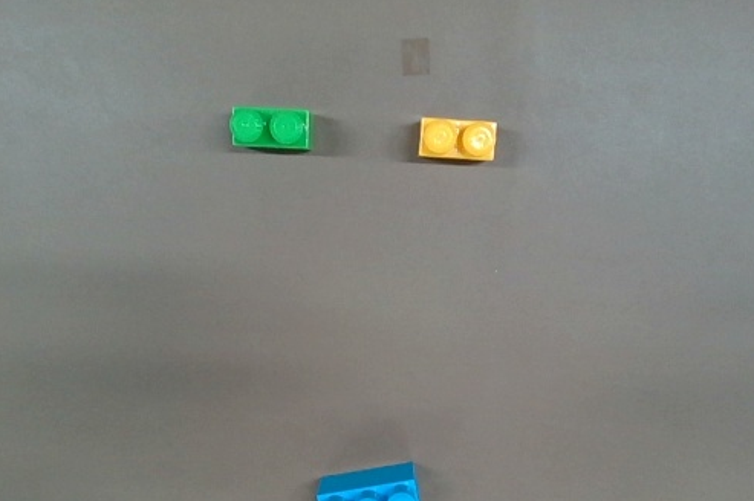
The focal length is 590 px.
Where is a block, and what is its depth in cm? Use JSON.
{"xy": [363, 495], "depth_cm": 55.7}
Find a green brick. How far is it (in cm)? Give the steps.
Pixel: (279, 129)
Opposite edges: (229, 125), (310, 131)
Size in pixels = sqrt((310 - 229)^2 + (131 - 125)^2) = 81 px
Actual size: about 6.4 cm
Depth = focal length * actual size / size in pixels = 590 * 6.4 / 81 = 46.6 cm
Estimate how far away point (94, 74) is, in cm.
50.7
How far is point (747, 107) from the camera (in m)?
0.516
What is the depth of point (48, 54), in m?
0.503
